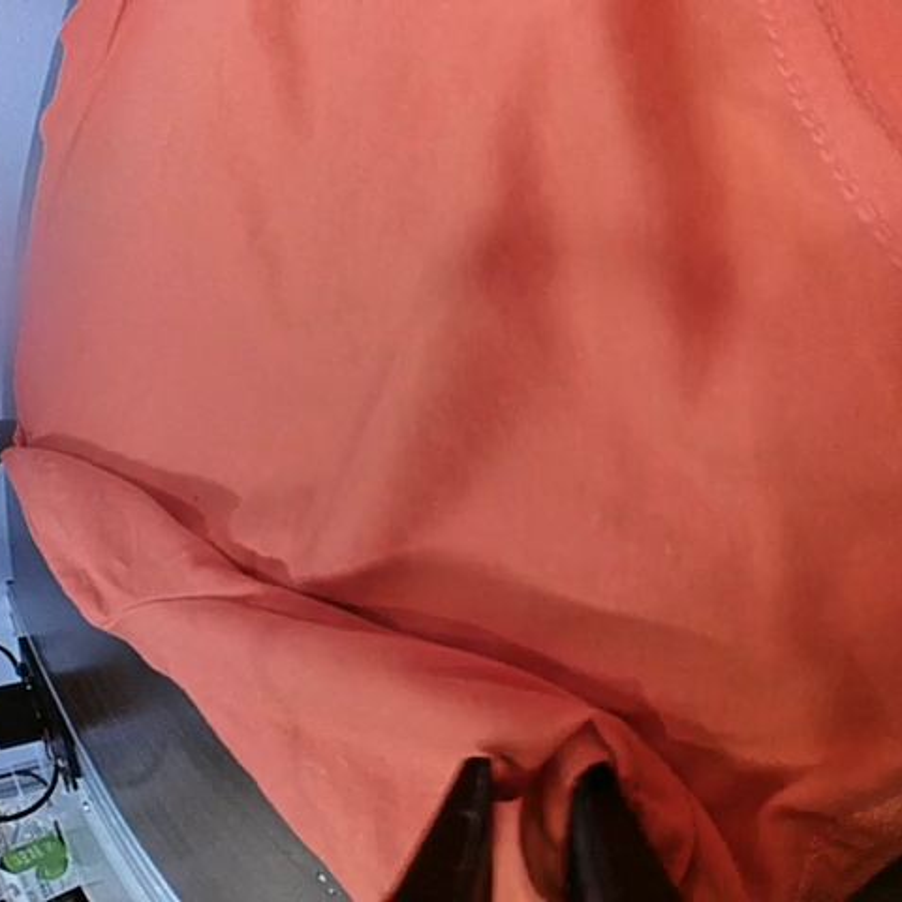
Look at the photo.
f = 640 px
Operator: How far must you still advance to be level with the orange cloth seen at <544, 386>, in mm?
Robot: The remaining forward travel before the fingers are even with the orange cloth seen at <544, 386> is 41 mm.
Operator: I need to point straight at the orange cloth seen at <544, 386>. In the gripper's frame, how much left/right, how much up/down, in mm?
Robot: The in-plane displacement from the gripper axis to the orange cloth seen at <544, 386> amounts to 2 mm to the right and 53 mm up.
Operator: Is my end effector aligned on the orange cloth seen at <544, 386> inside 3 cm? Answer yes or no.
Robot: No
